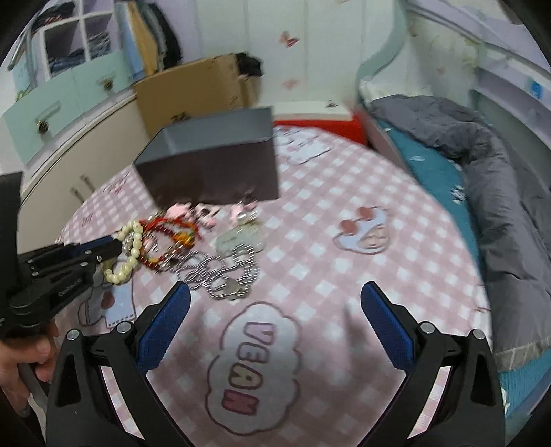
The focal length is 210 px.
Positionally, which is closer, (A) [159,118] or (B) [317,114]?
(A) [159,118]

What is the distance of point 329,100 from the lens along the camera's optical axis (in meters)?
1.330

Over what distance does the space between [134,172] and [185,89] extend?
65.9cm

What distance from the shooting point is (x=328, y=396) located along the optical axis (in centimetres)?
9.7

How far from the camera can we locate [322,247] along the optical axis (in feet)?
0.566

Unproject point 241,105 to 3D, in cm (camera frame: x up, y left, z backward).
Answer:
(65.9, 18.2, -103.6)

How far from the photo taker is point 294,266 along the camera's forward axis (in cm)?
16.3

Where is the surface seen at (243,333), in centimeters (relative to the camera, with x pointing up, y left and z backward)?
(-7.5, 2.2, -13.1)

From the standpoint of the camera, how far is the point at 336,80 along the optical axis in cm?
121.5

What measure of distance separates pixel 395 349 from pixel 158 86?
1054 millimetres

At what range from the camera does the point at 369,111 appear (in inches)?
43.39

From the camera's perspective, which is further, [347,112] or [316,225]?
[347,112]

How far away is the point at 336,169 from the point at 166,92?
34.88 inches

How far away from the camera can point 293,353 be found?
12.0 centimetres

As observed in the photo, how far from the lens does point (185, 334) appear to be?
13.1 centimetres

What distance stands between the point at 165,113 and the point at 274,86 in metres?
0.849

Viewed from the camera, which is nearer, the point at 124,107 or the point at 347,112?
the point at 124,107
